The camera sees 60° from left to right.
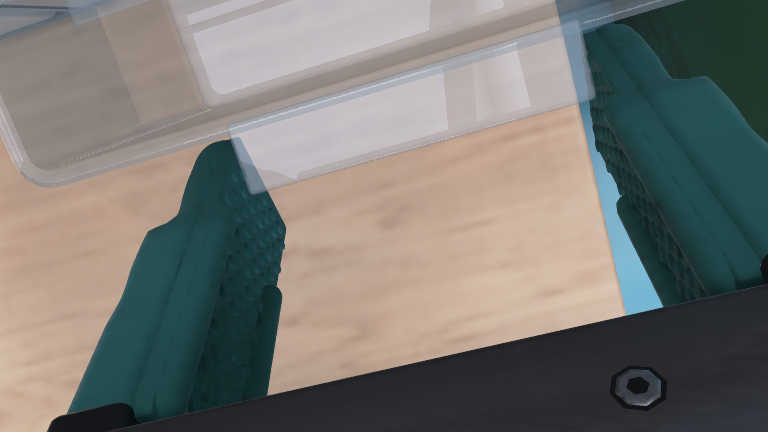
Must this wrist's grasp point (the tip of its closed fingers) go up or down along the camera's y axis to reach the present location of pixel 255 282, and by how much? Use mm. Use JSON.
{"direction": "down", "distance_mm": 31}

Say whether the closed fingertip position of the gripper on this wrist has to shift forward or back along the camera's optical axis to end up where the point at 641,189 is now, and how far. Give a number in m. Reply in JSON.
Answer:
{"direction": "back", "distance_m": 0.039}

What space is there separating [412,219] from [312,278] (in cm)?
7.5

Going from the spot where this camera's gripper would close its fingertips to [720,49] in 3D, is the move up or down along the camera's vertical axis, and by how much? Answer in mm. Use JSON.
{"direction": "up", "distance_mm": 128}

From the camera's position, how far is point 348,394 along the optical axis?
6.9 centimetres

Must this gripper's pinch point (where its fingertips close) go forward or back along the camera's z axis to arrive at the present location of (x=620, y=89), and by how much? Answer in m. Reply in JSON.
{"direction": "back", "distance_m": 0.036}

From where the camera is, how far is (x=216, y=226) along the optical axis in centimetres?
12.4

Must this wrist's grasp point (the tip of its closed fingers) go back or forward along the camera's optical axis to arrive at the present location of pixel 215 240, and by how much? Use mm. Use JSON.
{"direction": "back", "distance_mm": 32}

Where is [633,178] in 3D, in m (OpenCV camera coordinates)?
(0.044, -0.007, 0.118)

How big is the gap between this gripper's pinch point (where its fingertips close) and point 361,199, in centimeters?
25.5

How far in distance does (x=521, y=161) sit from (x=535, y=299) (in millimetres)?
87

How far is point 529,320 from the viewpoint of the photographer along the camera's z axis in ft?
1.371

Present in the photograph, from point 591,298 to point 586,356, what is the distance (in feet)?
1.197

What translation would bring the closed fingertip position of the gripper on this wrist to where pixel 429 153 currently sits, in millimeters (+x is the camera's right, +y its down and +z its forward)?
(19, -19, 242)

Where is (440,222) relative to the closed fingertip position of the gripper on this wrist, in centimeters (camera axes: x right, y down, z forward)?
(2.6, 2.1, 25.3)

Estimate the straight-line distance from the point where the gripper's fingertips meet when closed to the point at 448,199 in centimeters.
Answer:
25.1

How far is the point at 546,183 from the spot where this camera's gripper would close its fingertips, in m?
0.256

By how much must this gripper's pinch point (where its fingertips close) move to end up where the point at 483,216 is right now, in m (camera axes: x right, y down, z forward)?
(0.052, 0.018, 0.250)

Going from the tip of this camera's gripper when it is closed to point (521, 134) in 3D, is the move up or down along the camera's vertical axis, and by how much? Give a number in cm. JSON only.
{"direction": "up", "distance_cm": 3.0}

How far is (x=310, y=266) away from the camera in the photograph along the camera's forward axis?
1.385ft
